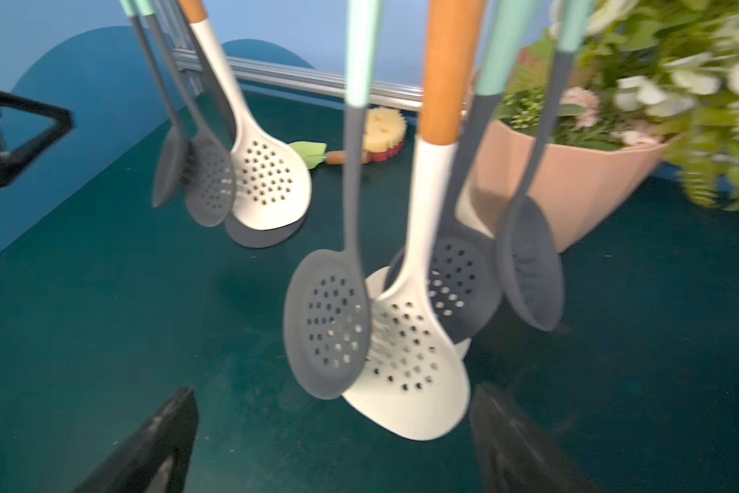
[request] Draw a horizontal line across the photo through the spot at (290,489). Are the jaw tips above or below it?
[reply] The jaw tips appear above the spot at (290,489) in the photo.
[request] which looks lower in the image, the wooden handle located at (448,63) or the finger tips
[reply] In the image, the finger tips appear lower than the wooden handle located at (448,63).
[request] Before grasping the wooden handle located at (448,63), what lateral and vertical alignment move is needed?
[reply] Before approaching the wooden handle located at (448,63), the arm must first move 4.0 cm right and 8.5 cm up.
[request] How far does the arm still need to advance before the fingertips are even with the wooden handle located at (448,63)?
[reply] The forward distance from the fingertips along the gripper's axis to the wooden handle located at (448,63) is 6.9 cm.
